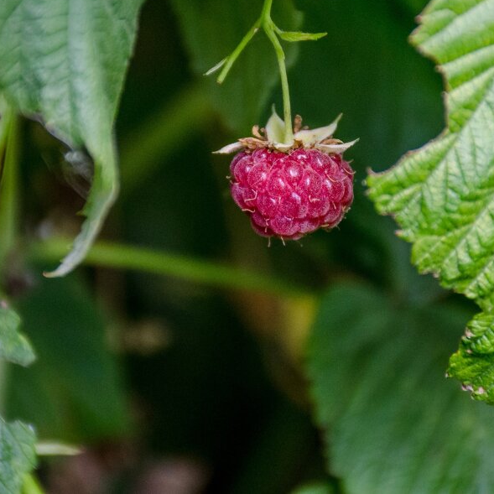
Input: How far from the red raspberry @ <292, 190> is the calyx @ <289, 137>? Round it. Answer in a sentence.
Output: distance from the calyx @ <289, 137> to the red raspberry @ <292, 190> is roughly 1 cm
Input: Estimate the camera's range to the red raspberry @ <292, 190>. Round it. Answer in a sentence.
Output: The scene depth at the red raspberry @ <292, 190> is 19 cm.
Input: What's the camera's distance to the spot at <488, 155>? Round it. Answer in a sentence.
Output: In this image, the depth of the spot at <488, 155> is roughly 17 cm.
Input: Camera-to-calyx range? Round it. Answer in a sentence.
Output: The calyx sits 19 cm from the camera.
